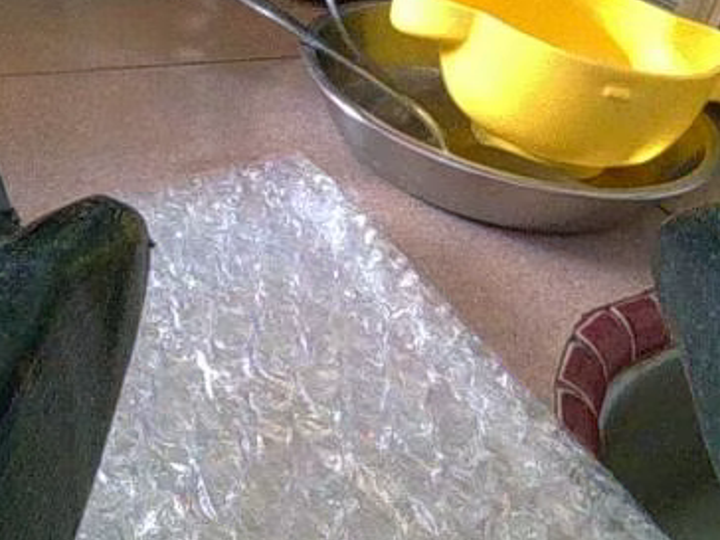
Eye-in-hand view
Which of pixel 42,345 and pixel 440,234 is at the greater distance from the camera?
pixel 440,234
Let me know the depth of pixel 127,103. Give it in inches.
approximately 11.6 in
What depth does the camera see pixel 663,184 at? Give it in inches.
approximately 10.2 in
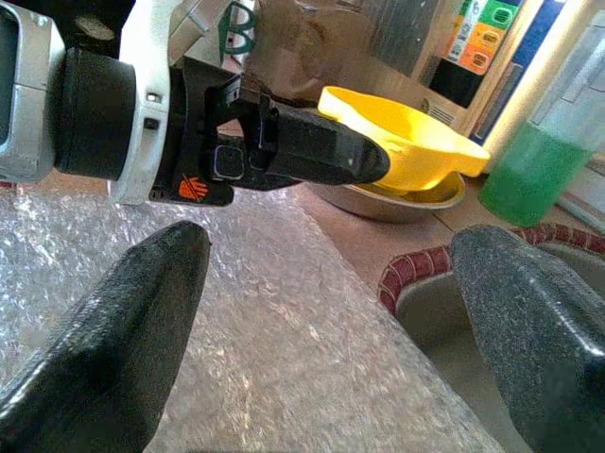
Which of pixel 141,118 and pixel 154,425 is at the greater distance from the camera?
pixel 141,118
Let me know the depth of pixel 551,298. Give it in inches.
approximately 2.6 in
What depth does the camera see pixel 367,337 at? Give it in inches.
approximately 6.5 in
